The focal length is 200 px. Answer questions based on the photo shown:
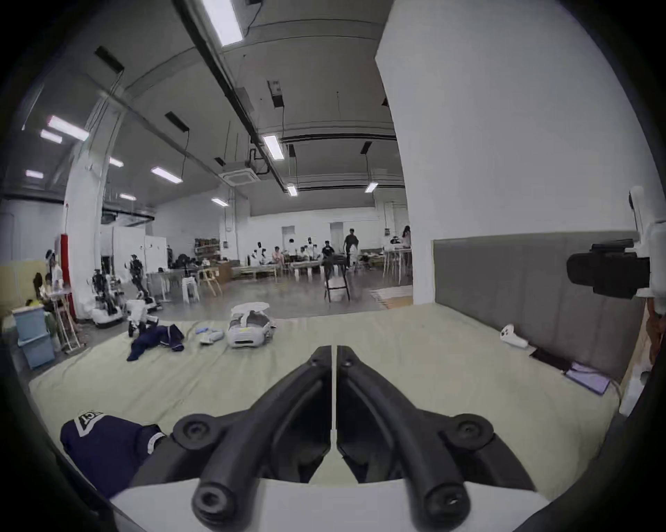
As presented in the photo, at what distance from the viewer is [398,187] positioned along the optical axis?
774.0 centimetres

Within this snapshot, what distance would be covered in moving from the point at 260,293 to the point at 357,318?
403.6cm

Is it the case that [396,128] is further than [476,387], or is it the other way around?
[396,128]

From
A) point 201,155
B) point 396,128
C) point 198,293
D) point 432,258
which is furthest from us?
point 201,155

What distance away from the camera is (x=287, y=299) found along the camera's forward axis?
385.6 centimetres

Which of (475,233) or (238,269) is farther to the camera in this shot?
(238,269)

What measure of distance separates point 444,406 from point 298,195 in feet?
26.863

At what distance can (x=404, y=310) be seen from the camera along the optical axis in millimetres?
1033

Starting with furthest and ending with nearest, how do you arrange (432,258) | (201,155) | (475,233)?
(201,155), (432,258), (475,233)

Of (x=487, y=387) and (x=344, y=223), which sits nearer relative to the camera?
(x=487, y=387)

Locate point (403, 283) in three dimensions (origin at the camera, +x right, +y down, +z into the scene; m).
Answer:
(1.612, 0.376, 4.330)

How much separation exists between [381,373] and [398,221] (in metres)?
7.785

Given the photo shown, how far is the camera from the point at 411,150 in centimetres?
129.1

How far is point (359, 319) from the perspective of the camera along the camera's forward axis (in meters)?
0.976

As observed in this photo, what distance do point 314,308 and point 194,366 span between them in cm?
258.0

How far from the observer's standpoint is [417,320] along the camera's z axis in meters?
0.863

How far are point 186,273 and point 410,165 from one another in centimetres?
543.5

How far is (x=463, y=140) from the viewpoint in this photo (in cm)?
71.7

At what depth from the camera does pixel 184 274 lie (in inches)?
167.80

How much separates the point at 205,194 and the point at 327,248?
603.5 cm

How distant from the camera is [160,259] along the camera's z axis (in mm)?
4046

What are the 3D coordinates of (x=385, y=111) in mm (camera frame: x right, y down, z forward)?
(1597, -4809, 4732)

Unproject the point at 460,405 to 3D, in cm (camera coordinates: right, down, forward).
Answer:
(28.3, 30.8, 30.6)
